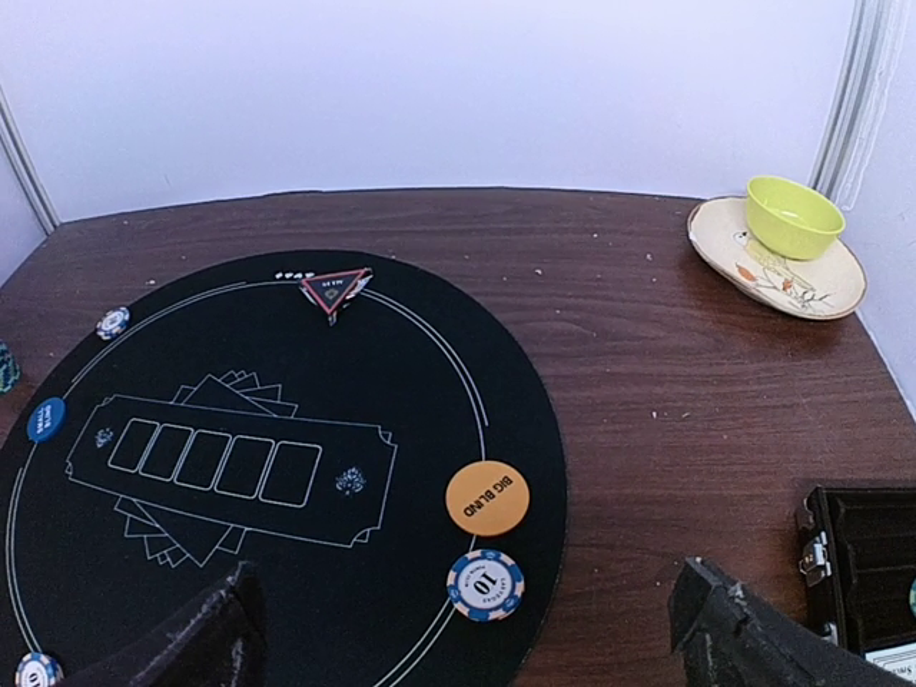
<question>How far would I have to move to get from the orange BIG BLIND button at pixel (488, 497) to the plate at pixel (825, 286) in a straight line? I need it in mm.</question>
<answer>~383 millimeters</answer>
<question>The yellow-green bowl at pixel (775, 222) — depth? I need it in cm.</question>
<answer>~38.5 centimeters</answer>
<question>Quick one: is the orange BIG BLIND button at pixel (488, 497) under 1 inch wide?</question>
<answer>no</answer>
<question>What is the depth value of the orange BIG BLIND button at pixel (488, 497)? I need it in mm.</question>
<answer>~273 millimeters</answer>
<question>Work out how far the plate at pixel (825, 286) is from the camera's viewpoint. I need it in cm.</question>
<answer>~38.3 centimeters</answer>
